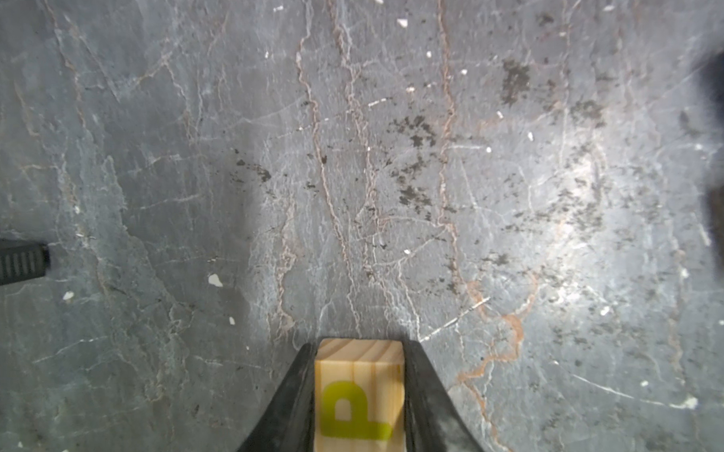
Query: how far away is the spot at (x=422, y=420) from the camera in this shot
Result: 7.0 centimetres.
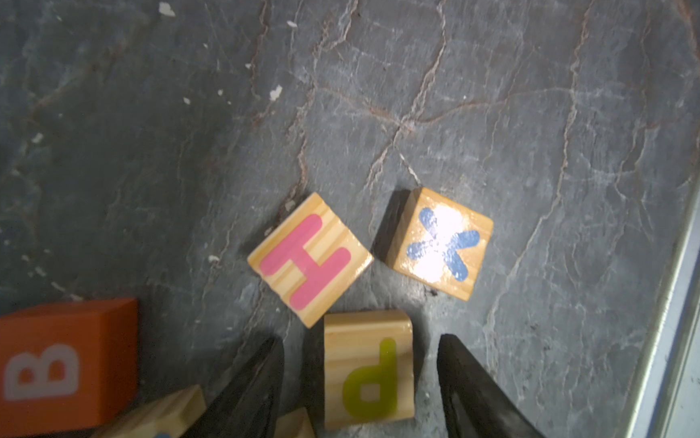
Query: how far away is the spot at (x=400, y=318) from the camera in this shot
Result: 9.6 centimetres.
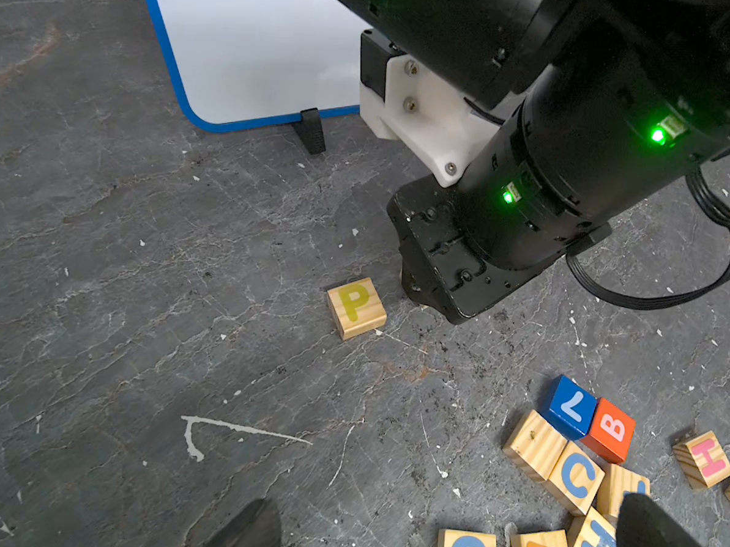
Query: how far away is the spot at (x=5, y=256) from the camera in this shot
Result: 28.0 centimetres.
